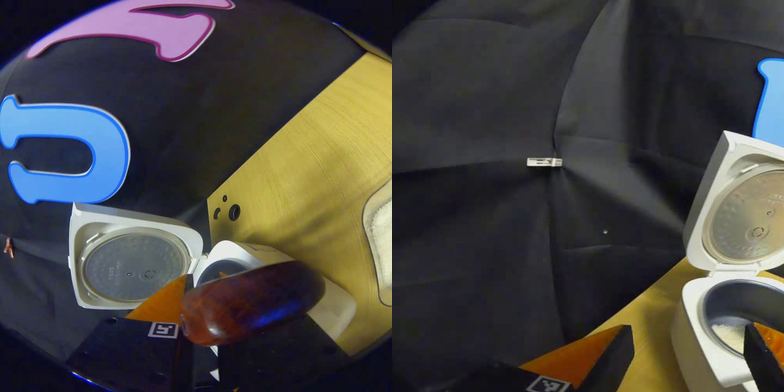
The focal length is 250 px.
Query: the depth at the white rice cooker at column 716, row 383?
a) 17.6 centimetres
b) 11.8 centimetres
c) 39.2 centimetres
d) 26.2 centimetres
Result: a
Query: Which is the more distant of the grey inner pot at column 751, row 310 and the spot at column 578, row 374?
a) the grey inner pot at column 751, row 310
b) the spot at column 578, row 374
Result: a
Query: How much distance lies between the spot at column 488, row 241 and the spot at column 578, row 374, point to point?
a) 60.2 centimetres
b) 282.2 centimetres
c) 130.4 centimetres
Result: a
Query: How much distance separates the camera from the spot at column 680, row 280?
a) 56.1 centimetres
b) 31.5 centimetres
Result: a
Query: Can you tell how far the spot at column 693, row 191 is from the camera?
a) 96.3 centimetres
b) 64.4 centimetres
Result: b
Query: How far from the grey inner pot at column 751, row 310 is the white rice cooker at column 716, row 383?
a) 88.4 centimetres
b) 24.1 centimetres
c) 46.1 centimetres
d) 169.5 centimetres
Result: b
Query: Give the depth of the spot at column 535, row 85 relative to the camera.
a) 40.5 centimetres
b) 59.9 centimetres
Result: b
Query: distance camera the spot at column 488, row 241
a) 62.5 centimetres
b) 92.0 centimetres
Result: a
